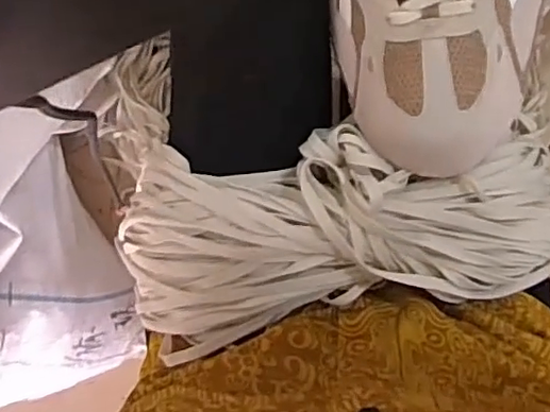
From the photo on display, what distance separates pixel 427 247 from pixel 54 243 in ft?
1.55

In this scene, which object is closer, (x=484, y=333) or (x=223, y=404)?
(x=223, y=404)

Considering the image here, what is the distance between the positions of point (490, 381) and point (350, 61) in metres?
0.23

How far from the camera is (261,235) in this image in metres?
0.42

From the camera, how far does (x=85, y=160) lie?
0.80 m

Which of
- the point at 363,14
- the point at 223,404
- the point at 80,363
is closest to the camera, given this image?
the point at 223,404

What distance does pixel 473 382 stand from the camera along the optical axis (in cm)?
39.3

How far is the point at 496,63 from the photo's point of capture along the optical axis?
402 mm

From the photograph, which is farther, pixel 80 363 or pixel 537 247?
pixel 80 363

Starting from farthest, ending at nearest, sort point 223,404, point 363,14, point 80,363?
point 80,363, point 363,14, point 223,404

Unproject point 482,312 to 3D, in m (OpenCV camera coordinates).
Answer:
(0.142, 0.073, 0.434)

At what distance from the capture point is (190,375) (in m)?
0.41

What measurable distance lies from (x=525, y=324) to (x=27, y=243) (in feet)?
1.72

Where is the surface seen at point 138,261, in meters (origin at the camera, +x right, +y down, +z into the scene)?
(-0.094, 0.038, 0.447)

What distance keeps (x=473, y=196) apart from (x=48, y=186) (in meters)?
0.50

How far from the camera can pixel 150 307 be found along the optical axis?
444 mm

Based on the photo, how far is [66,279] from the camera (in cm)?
71.9

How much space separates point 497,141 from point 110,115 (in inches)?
20.09

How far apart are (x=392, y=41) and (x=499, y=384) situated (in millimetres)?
225

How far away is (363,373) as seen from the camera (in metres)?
0.39

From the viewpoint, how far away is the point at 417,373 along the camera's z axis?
0.39 metres

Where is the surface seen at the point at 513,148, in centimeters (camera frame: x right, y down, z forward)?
(16.0, -3.9, 42.4)

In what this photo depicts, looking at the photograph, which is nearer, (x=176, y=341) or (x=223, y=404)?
(x=223, y=404)
